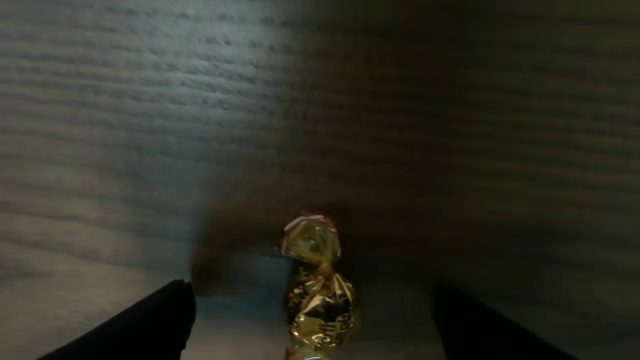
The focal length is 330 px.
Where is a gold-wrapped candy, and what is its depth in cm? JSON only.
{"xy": [321, 296], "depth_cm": 9.0}
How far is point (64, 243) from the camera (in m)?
0.098
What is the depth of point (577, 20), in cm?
7.3
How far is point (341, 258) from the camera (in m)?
0.096
